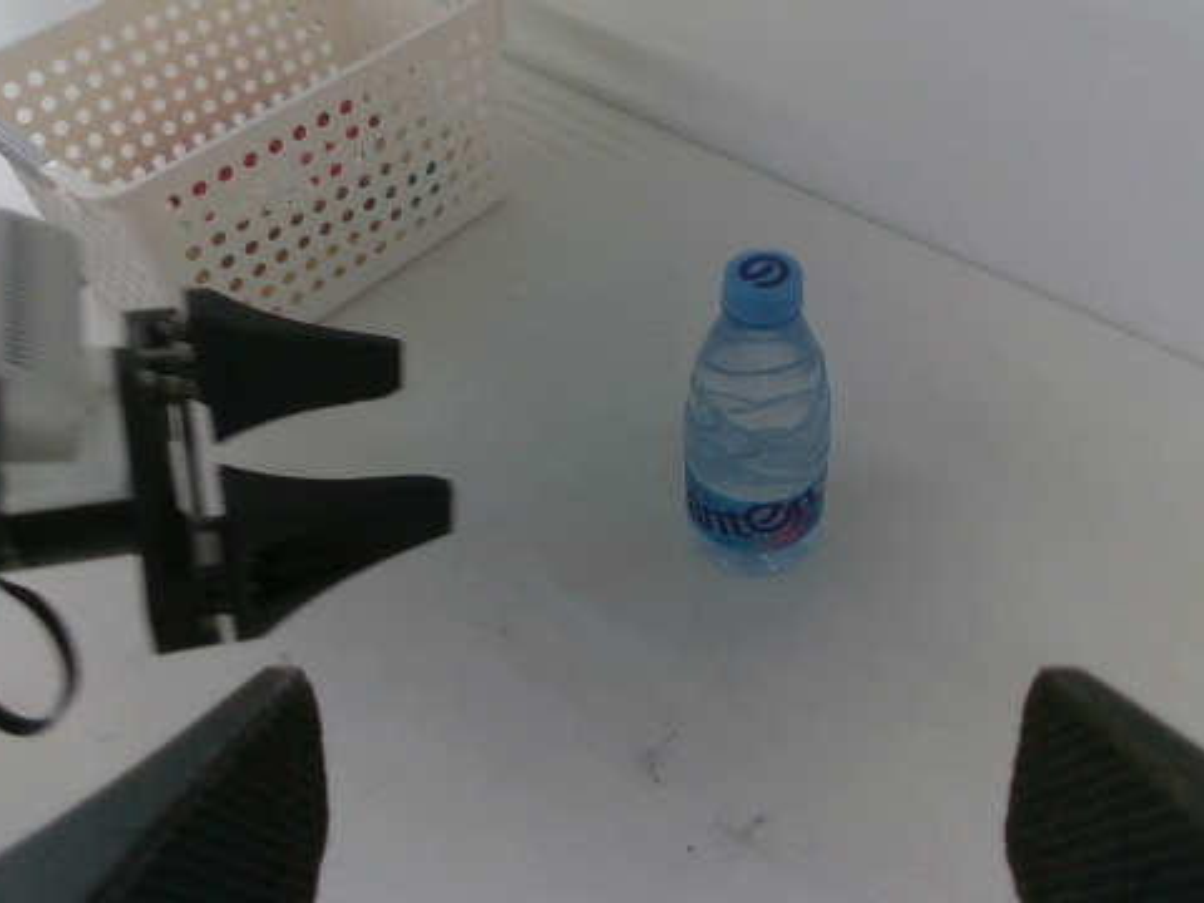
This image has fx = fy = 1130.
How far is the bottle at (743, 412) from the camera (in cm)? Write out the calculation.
Actual span ≈ 5.9 cm
Edge pixels: (686, 412), (829, 412)
Apparent span = 829 - 686 = 143 px
Depth = focal length * actual span / apparent span = 1130 * 5.9 / 143 = 46.6 cm
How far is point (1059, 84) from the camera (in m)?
0.563
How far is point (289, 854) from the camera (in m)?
0.108
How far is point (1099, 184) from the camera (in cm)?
58.1
